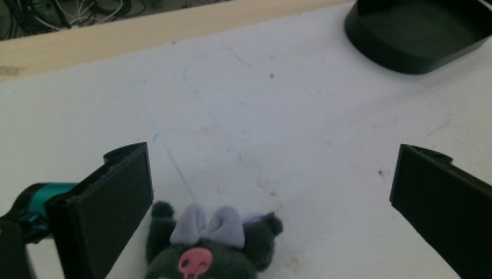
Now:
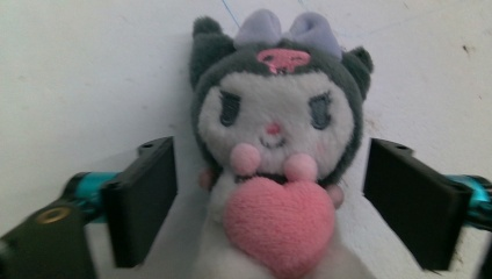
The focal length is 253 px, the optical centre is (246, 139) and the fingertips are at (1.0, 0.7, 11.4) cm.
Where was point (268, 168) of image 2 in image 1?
out of view
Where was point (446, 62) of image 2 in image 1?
[363, 189]
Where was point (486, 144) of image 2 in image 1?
[401, 264]
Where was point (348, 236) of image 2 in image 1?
out of view
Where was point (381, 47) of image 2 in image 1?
[306, 187]
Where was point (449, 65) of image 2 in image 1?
[367, 192]
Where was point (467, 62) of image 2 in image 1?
[382, 186]
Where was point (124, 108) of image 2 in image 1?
out of view
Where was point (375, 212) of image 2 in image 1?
out of view
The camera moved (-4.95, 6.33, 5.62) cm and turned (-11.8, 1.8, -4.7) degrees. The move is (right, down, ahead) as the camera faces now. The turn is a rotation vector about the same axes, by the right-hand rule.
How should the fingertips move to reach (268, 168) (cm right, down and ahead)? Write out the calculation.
Same point in image 1: out of view, so can't triangulate
Depth by eye ≈ 7.2 cm
Right of the camera = (x - centre x) · depth / focal length = (268 - 246) · 7.2 / 253 = 0.6 cm
Down from the camera = (y - centre y) · depth / focal length = (168 - 139) · 7.2 / 253 = 0.8 cm
From the fingertips = (right, down, depth) - fingertips = (0.6, 0.8, 7.2) - (1.0, 0.7, 11.4) = (-0.4, 0.1, -4.2) cm
Would closing now pinch that exact spot? maybe
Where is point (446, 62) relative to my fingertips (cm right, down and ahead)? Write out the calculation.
Same point in image 1: (363, 189)
Lens distortion: small
Corrected for the turn = (363, 189) rotated by (11.8, -1.8, 4.7) degrees = (349, 145)
Disparity in x = 349 - 446 = -97 px
Pixels from centre = 349 - 246 = 103 px
Depth = (focal length · move right - pixels from centre · move ahead) / disparity = (253 · (-4.95) - 103 · 5.62) / (-97) = (-1252.35 - 578.86) / (-97) = -1831.21 / (-97) = 18.9 cm
Right of the camera ≈ 15.1 cm
Down from the camera ≈ -5.9 cm
From the fingertips = (right, down, depth) - fingertips = (15.1, -5.9, 18.9) - (1.0, 0.7, 11.4) = (14.1, -6.6, 7.5) cm
Would closing now pinch that exact spot? no
